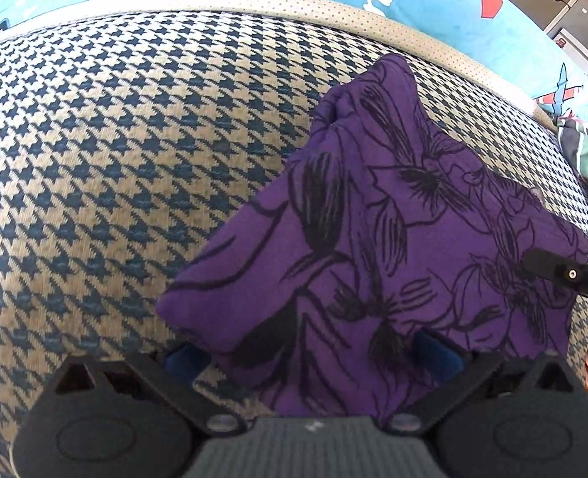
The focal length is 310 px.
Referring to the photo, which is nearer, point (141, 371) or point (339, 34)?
point (141, 371)

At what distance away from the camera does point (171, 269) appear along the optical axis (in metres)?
0.16

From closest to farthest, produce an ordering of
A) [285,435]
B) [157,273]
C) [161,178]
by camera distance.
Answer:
[285,435] < [157,273] < [161,178]

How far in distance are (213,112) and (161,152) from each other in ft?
0.17

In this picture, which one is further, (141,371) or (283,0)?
(283,0)

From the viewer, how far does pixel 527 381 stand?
0.188 ft

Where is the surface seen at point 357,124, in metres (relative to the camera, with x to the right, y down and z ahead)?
(0.036, -0.067, 0.168)

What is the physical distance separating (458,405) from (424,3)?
476mm

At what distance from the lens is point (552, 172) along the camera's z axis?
0.36 meters

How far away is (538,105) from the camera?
441 mm

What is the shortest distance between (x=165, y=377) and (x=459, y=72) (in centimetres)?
51.0

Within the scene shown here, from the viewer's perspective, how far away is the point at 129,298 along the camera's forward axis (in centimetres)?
14.6

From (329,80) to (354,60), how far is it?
0.06 meters

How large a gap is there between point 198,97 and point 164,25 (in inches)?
5.20

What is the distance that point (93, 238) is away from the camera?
0.15m

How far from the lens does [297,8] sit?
0.968 feet

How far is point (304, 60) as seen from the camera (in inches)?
10.56

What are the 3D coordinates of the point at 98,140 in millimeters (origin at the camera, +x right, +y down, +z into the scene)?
(-138, -71, 179)

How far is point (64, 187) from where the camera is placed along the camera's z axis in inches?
6.26

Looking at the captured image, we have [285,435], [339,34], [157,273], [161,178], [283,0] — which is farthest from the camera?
[339,34]

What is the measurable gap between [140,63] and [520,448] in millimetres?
319

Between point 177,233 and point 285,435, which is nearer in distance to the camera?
point 285,435

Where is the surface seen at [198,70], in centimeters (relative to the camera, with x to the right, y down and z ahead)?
(-8.3, -14.3, 22.6)
